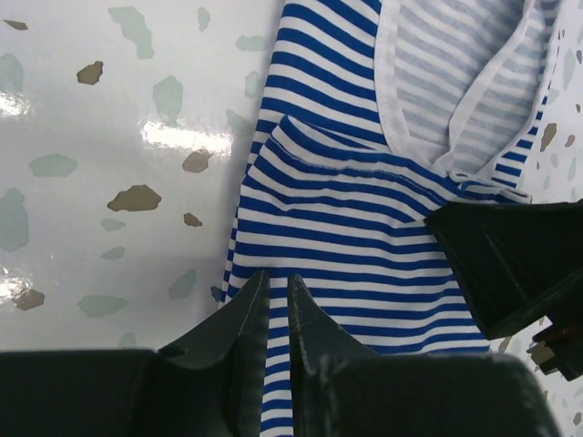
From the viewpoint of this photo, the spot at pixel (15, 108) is 12 cm away.
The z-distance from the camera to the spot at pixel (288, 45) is 15 cm.
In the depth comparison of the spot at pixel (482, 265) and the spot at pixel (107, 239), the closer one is the spot at pixel (107, 239).
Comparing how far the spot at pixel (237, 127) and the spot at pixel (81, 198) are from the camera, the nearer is the spot at pixel (81, 198).
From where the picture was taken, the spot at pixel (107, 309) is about 14 cm away.
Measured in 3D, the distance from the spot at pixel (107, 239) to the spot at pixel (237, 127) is 7 cm.
